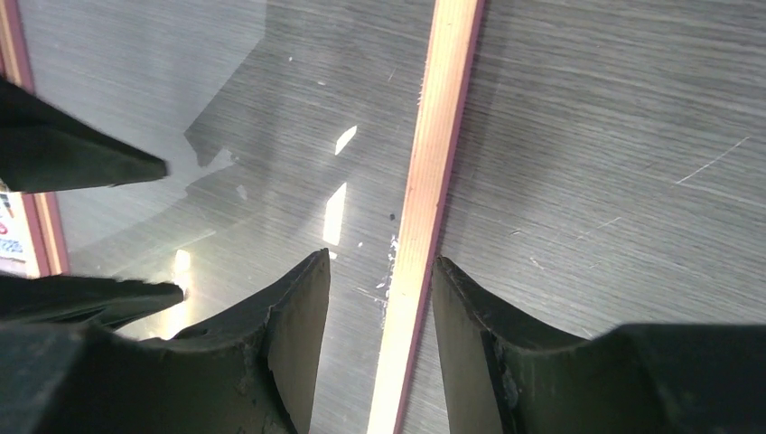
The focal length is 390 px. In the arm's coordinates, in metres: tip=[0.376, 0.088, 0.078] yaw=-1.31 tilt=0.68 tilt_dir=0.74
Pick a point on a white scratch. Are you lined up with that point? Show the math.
White scratch: at (742, 140)
Going straight down, the gripper lands at: (418, 220)
Offset right in the picture ≈ 0.129 m
Offset up in the picture ≈ 0.045 m
Picture right, in the arm's axes = (cos(yaw), sin(yaw)) = (cos(-1.31), sin(-1.31)) = (0.258, -0.966)
Picture up, in the arm's axes = (-sin(yaw), cos(yaw)) = (0.966, 0.258)
Move = offset right × picture right + offset up × picture up = 0.129 × (0.258, -0.966) + 0.045 × (0.966, 0.258) = (0.077, -0.113) m
Target = tip + move = (0.376, 0.088) + (0.077, -0.113) = (0.453, -0.025) m
Length of the move = √(0.077² + (-0.113)²) = 0.137 m
Lined up (within 0.02 m)? 0.137 ≥ 0.02, so no
